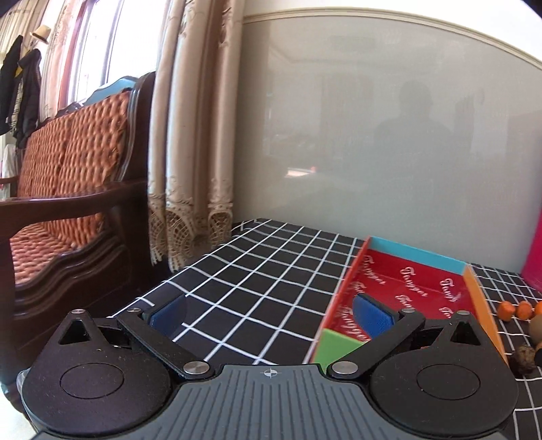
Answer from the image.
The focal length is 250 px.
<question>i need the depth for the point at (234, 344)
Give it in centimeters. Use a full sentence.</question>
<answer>The distance from the camera to the point at (234, 344) is 22.1 centimeters.</answer>
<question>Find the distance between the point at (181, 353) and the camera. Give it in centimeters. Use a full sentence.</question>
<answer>The point at (181, 353) lies at roughly 6.7 centimeters from the camera.</answer>
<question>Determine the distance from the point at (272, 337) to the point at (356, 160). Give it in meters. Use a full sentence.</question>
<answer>The Euclidean distance from the point at (272, 337) to the point at (356, 160) measures 0.430 meters.</answer>
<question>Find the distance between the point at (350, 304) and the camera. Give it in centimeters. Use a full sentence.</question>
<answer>In this image, the depth of the point at (350, 304) is roughly 28.9 centimeters.</answer>
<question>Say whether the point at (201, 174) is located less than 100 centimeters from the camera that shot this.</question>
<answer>Yes.</answer>
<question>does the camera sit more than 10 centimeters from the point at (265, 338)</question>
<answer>Yes.</answer>
